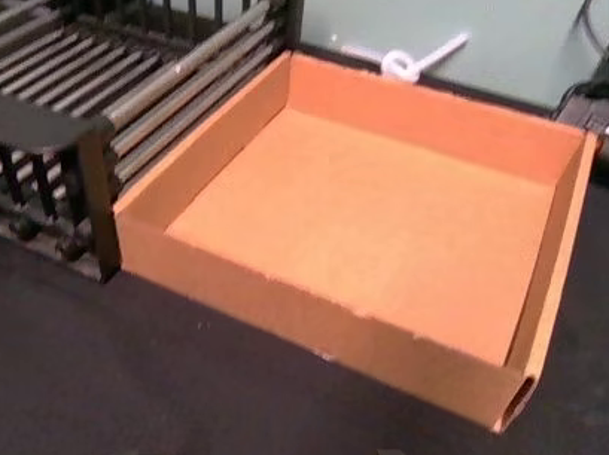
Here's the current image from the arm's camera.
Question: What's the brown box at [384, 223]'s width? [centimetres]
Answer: ~20.3 cm.

